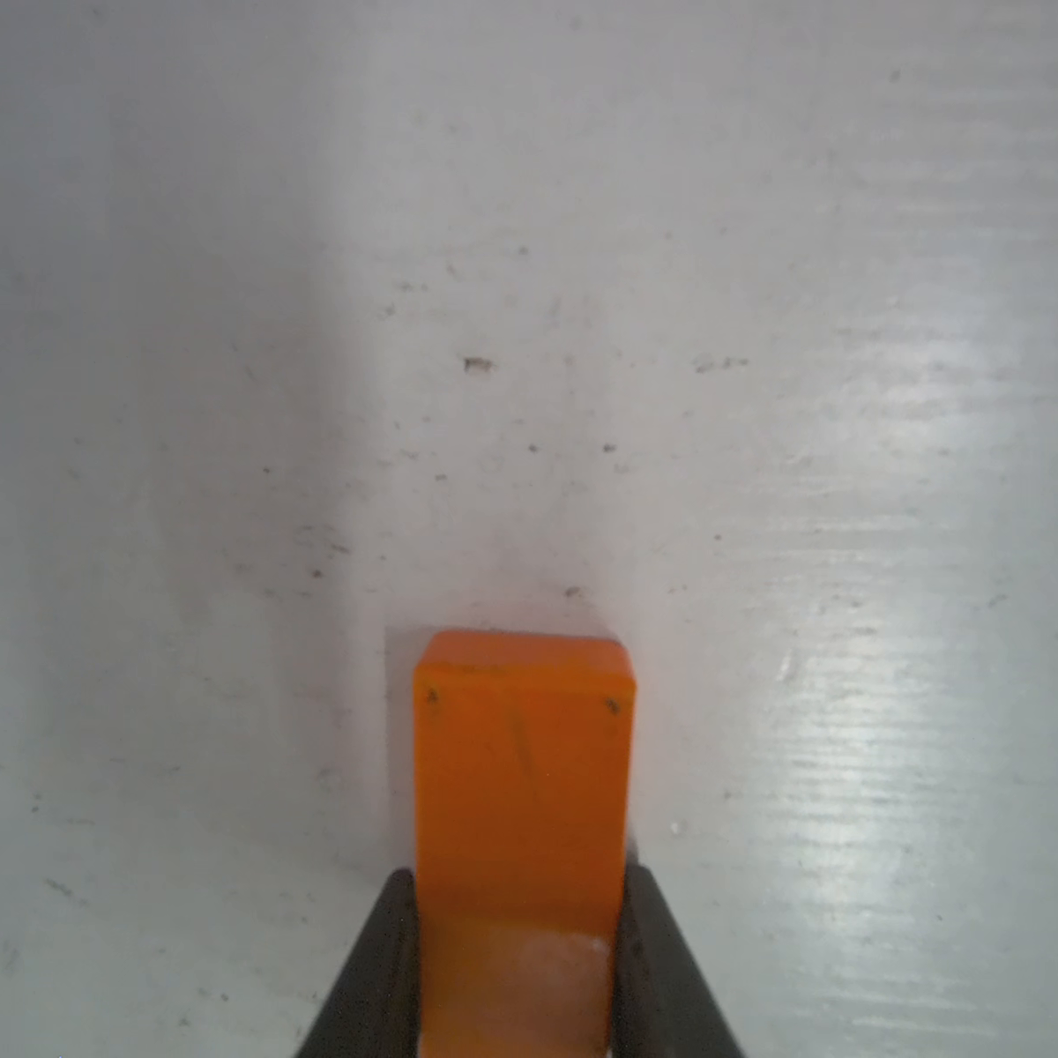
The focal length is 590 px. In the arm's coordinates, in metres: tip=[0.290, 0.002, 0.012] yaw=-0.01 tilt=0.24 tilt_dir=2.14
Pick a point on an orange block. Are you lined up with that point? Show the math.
Orange block: pixel (491, 982)
Where the gripper would land: (498, 883)
Error right in the image ≈ 0.000 m
Error up in the image ≈ 0.001 m
Image right, in the arm's axes = (cos(yaw), sin(yaw)) = (cos(-0.01), sin(-0.01)) = (1.000, -0.010)
Image up, in the arm's axes = (-sin(yaw), cos(yaw)) = (0.010, 1.000)
Move = error right * image right + error up * image up = 0.000 * (1.000, -0.010) + 0.001 * (0.010, 1.000) = (0.000, 0.001) m
New position = tip + move = (0.290, 0.002) + (0.000, 0.001) = (0.290, 0.003) m
Length of the move = sqrt(0.000^2 + 0.001^2) = 0.001 m
Lined up (within 0.02 m)? 0.001 < 0.02, so yes
